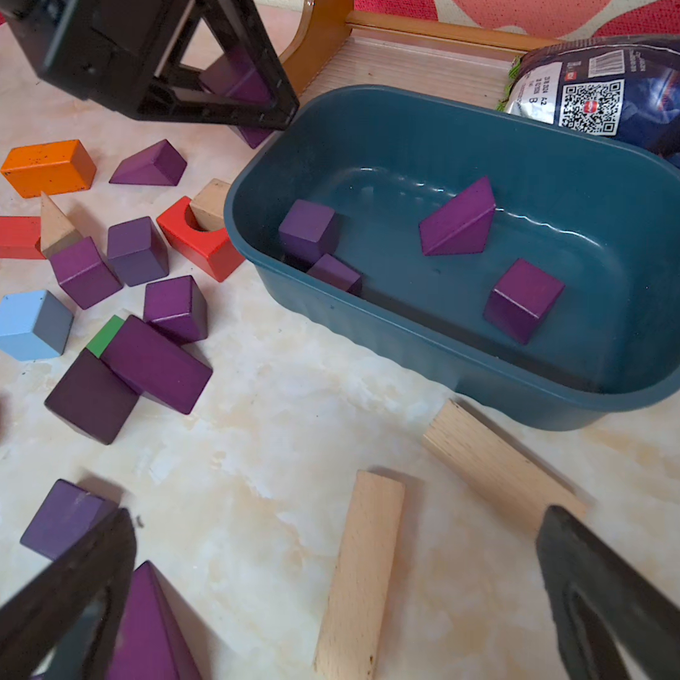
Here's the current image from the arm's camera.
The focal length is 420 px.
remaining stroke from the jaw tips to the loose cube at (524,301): 5.6 inches
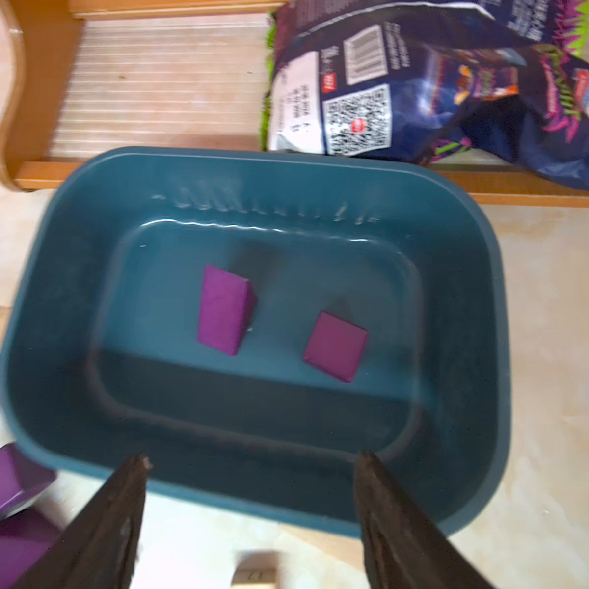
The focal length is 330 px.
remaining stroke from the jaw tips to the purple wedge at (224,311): 4.4 inches
